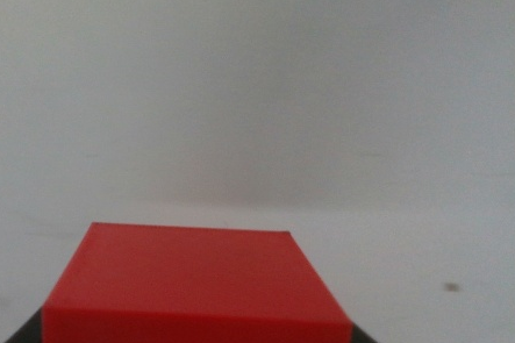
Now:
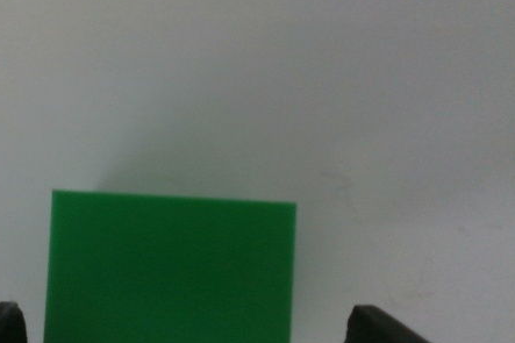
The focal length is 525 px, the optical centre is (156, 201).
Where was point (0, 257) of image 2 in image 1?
out of view
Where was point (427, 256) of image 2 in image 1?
out of view
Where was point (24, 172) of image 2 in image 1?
out of view
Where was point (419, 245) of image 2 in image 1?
out of view
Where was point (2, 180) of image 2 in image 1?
out of view
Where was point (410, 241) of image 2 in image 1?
out of view
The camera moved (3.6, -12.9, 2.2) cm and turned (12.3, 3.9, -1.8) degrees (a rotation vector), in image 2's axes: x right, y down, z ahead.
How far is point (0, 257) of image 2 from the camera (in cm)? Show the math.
In image 1: out of view, so can't triangulate
Depth ≈ 16.8 cm
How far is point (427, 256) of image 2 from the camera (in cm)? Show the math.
In image 1: out of view, so can't triangulate
Depth ≈ 16.2 cm
